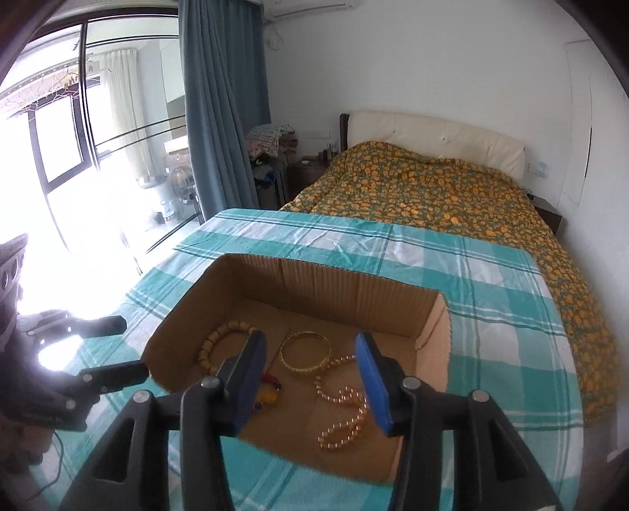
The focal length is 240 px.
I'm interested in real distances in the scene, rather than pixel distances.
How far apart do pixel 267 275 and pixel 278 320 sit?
6.7 centimetres

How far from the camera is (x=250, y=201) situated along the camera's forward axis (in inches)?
72.62

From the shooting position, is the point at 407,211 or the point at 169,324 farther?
the point at 407,211

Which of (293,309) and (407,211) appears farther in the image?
(407,211)

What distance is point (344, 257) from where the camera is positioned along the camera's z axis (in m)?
0.444

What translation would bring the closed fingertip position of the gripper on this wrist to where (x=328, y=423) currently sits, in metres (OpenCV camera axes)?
(0.019, 0.122, 0.087)

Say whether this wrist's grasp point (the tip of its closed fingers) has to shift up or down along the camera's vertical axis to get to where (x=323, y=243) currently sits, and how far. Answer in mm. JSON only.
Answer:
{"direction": "up", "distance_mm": 93}

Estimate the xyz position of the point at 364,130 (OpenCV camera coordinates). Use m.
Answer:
(0.470, -1.221, 1.789)

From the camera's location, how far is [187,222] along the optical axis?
1843 mm

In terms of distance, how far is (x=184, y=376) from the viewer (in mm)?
262

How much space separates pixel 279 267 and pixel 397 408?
0.805 ft

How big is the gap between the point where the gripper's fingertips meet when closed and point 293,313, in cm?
21.6

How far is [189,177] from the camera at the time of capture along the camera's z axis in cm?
197.8

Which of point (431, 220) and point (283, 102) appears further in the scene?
point (283, 102)

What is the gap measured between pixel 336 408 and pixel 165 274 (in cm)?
43.0

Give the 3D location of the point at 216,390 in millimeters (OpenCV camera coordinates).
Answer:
(-32, 41, 71)

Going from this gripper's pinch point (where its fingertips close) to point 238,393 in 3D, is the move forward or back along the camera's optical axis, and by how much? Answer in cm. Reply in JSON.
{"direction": "back", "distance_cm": 5.5}

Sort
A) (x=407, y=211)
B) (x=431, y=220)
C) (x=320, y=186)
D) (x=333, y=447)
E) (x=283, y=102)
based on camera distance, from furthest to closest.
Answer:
1. (x=283, y=102)
2. (x=320, y=186)
3. (x=407, y=211)
4. (x=431, y=220)
5. (x=333, y=447)

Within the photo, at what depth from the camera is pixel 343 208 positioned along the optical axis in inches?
50.14

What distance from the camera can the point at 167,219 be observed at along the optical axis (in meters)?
2.478

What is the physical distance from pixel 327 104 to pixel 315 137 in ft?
1.229

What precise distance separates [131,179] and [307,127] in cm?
211.9

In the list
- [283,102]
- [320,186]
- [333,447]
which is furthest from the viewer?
[283,102]

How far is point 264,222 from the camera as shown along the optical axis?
23.42 inches

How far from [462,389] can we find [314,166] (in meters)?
2.241

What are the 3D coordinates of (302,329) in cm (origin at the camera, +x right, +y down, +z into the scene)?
(-1.0, 7.7, 32.0)

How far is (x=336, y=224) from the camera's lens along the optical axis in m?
0.555
